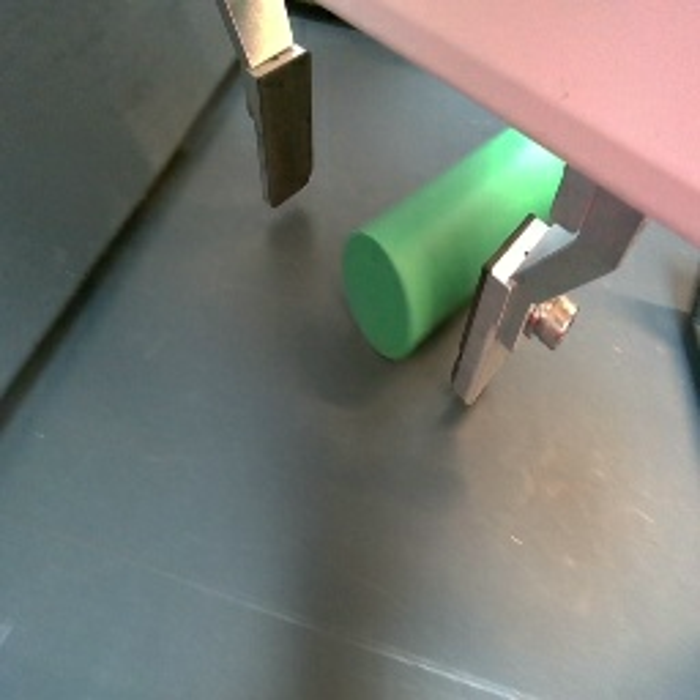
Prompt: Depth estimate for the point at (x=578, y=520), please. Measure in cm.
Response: About 11.9 centimeters

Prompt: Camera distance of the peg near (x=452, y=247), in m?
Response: About 0.128 meters

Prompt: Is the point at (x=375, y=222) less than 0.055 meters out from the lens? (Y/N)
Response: N

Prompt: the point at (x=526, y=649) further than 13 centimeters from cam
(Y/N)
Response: N

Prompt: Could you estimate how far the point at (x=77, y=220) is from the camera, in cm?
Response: About 14.3 centimeters

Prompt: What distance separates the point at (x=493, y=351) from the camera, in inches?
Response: About 4.5 inches

